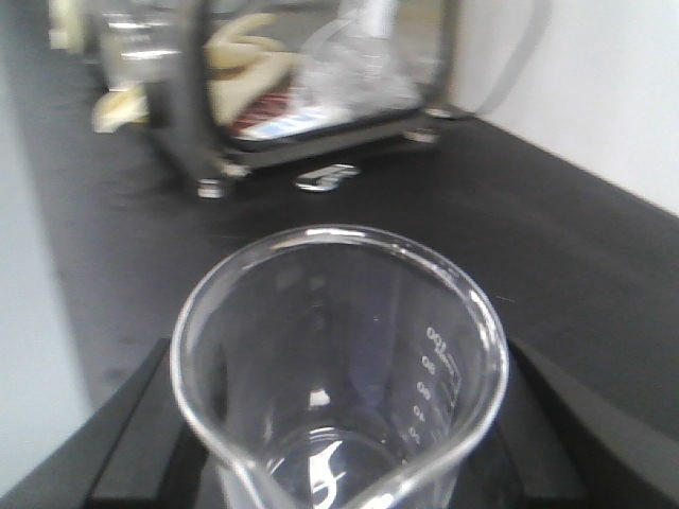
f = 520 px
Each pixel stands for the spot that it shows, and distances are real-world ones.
A straight line from the spot at x=397, y=98 to the spot at x=259, y=326 would be 75 cm long.
From the camera's viewpoint, the farther of the spot at x=90, y=347 and the spot at x=643, y=116 is the spot at x=643, y=116.
Along the camera's viewing axis, the spot at x=259, y=326 is 12 cm out.
Looking at the spot at x=253, y=386 and the spot at x=397, y=98, what sits nearer the lens is the spot at x=253, y=386.
The spot at x=249, y=489 has a depth from the camera of 9 cm.
